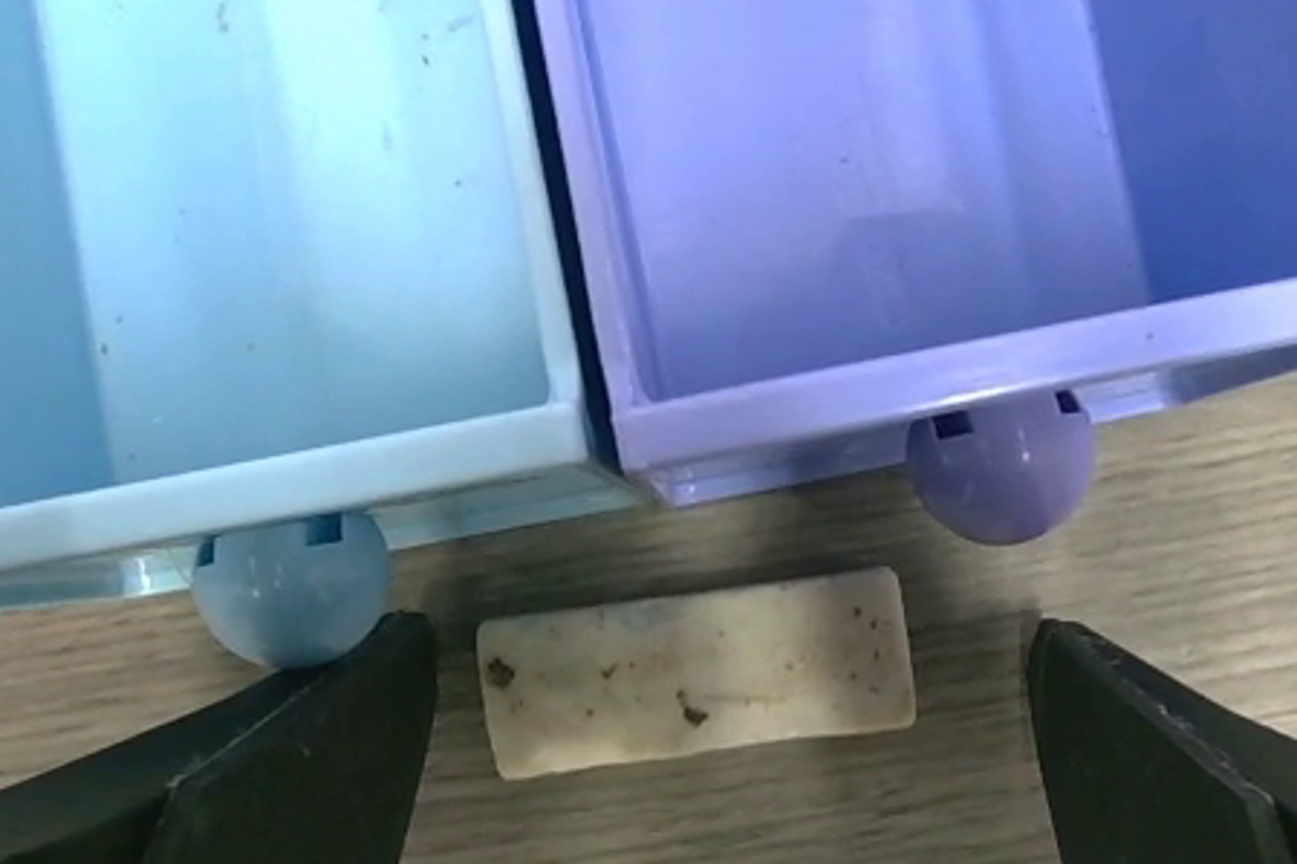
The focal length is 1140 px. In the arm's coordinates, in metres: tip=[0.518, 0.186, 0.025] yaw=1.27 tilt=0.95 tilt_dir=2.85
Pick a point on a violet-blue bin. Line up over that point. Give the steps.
Violet-blue bin: pixel (989, 140)
Spot straight below the gripper: (725, 652)
Error right in the picture ≈ 0.036 m
Error up in the picture ≈ 0.071 m
Picture right, in the arm's axes = (cos(yaw), sin(yaw)) = (cos(1.27), sin(1.27)) = (0.296, 0.955)
Picture up, in the arm's axes = (-sin(yaw), cos(yaw)) = (-0.955, 0.296)
Move = error right · picture right + error up · picture up = 0.036 · (0.296, 0.955) + 0.071 · (-0.955, 0.296) = (-0.057, 0.055) m
Target = tip + move = (0.518, 0.186) + (-0.057, 0.055) = (0.461, 0.241) m
Length of the move = √((-0.057)² + 0.055²) = 0.079 m
Lined up before moving (within 0.02 m)? 0.079 ≥ 0.02, so no
